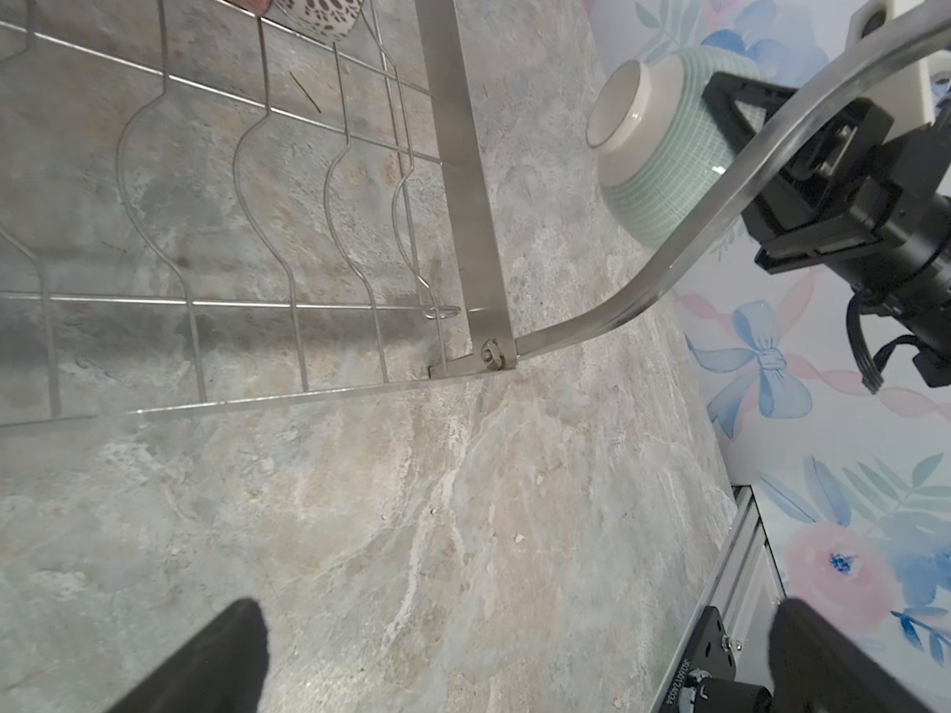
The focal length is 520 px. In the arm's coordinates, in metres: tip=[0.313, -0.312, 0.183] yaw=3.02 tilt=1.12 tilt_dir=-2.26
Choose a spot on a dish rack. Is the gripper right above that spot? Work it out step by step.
Dish rack: pixel (118, 210)
Going straight down, the gripper lands at: (181, 597)
Error right in the image ≈ -0.054 m
Error up in the image ≈ 0.133 m
Image right, in the arm's axes = (cos(yaw), sin(yaw)) = (cos(3.02), sin(3.02)) = (-0.993, 0.121)
Image up, in the arm's axes = (-sin(yaw), cos(yaw)) = (-0.121, -0.993)
Move = error right * image right + error up * image up = -0.054 * (-0.993, 0.121) + 0.133 * (-0.121, -0.993) = (0.038, -0.139) m
Target = tip + move = (0.313, -0.312) + (0.038, -0.139) = (0.351, -0.451) m
Length of the move = sqrt(0.038^2 + (-0.139)^2) = 0.144 m
Lined up (within 0.02 m)? 0.144 >= 0.02, so no
